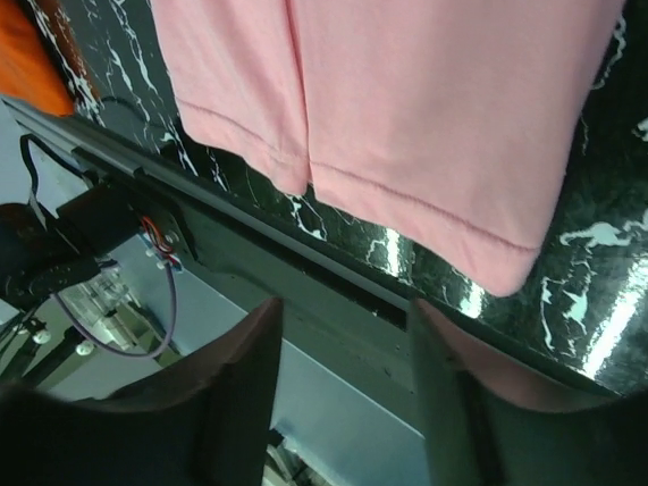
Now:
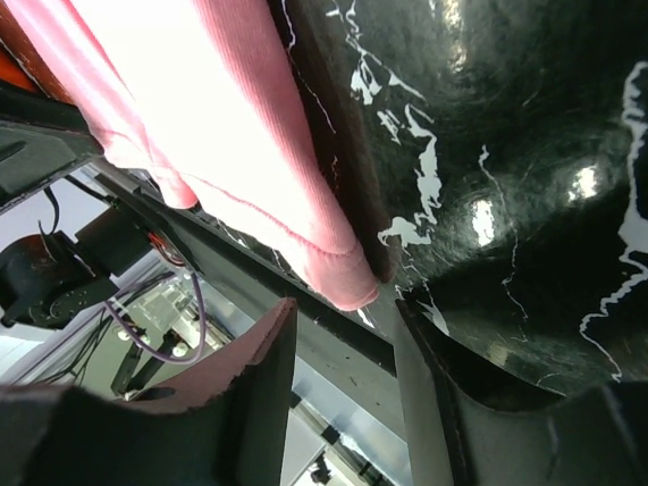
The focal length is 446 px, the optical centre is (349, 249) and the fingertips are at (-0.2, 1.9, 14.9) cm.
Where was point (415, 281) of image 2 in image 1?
[578, 274]
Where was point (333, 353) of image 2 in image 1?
[375, 345]
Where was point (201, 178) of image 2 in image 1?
[345, 171]
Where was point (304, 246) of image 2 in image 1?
[488, 240]
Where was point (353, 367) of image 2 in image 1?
[399, 357]
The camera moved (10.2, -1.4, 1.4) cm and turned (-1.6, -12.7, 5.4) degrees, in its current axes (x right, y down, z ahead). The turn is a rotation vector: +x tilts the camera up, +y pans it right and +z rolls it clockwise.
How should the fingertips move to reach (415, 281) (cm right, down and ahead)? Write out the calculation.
Same point in image 1: (578, 274)
Lens distortion: small
Without the rotation = (578, 274) rotated by (1.6, 12.7, -5.4) degrees = (722, 234)
Disparity in x = 722 - 415 = 307 px
Pixels from centre = 722 - 349 = 373 px
Depth = (focal length × move right - pixels from centre × move ahead) / disparity = (446 × 10.2 - 373 × 1.4) / 307 = (4549.2 - 522.2) / 307 = 4027 / 307 = 13.1 cm
Right of the camera = (x - centre x) × depth / focal length = (415 - 349) × 13.1 / 446 = 1.9 cm
Down from the camera = (y - centre y) × depth / focal length = (281 - 249) × 13.1 / 446 = 0.9 cm
Offset = (right, down, depth) - fingertips = (1.9, 0.9, 13.1) - (-0.2, 1.9, 14.9) = (2.1, -1.0, -1.8) cm
Between the fingers? no
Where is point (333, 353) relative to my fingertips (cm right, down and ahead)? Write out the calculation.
Same point in image 1: (375, 345)
Lens distortion: small
Without the rotation = (375, 345) rotated by (1.6, 12.7, -5.4) degrees = (485, 328)
Disparity in x = 485 - 333 = 152 px
Pixels from centre = 485 - 349 = 136 px
Depth = (focal length × move right - pixels from centre × move ahead) / disparity = (446 × 10.2 - 136 × 1.4) / 152 = (4549.2 - 190.4) / 152 = 4358.8 / 152 = 28.7 cm
Right of the camera = (x - centre x) × depth / focal length = (333 - 349) × 28.7 / 446 = -1.0 cm
Down from the camera = (y - centre y) × depth / focal length = (353 - 249) × 28.7 / 446 = 6.7 cm
Offset = (right, down, depth) - fingertips = (-1.0, 6.7, 28.7) - (-0.2, 1.9, 14.9) = (-0.8, 4.8, 13.8) cm
Between the fingers? no
